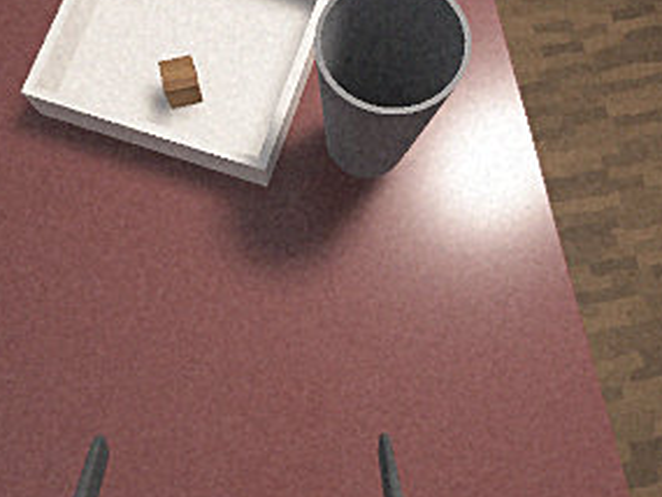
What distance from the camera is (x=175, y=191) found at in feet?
1.21

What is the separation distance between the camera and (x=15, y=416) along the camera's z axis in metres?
0.33

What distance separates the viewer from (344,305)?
357 mm

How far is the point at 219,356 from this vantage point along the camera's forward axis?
1.129ft

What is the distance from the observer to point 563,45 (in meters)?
1.48

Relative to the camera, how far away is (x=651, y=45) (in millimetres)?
1495

